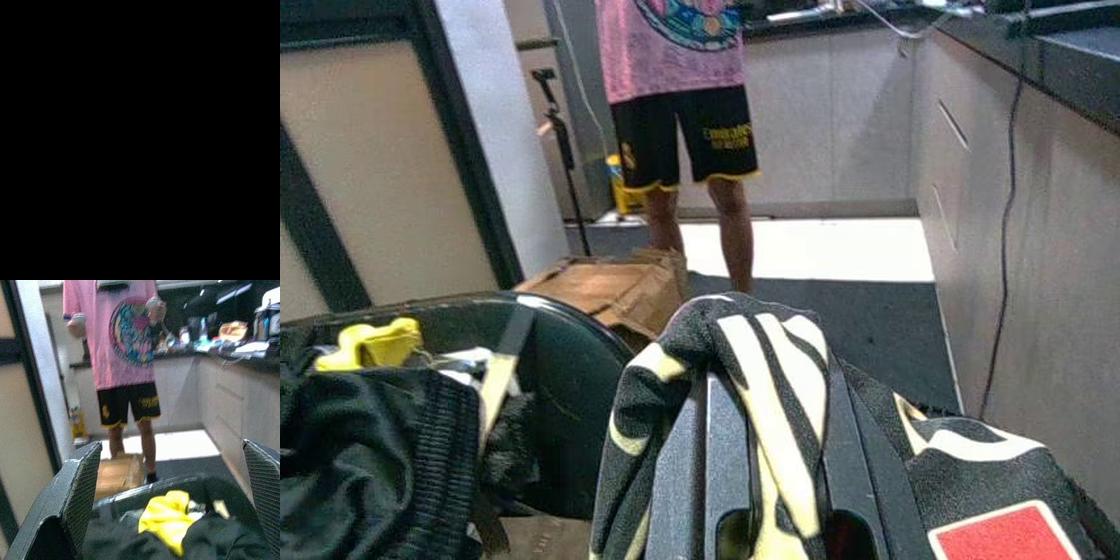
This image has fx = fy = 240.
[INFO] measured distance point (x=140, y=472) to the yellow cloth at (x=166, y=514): 0.811 metres
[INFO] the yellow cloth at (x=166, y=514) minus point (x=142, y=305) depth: -0.888 metres
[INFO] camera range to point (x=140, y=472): 1.132 metres
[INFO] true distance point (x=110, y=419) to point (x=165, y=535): 1.048 metres
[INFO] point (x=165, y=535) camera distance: 0.306 metres
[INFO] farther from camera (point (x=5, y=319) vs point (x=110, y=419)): point (x=110, y=419)
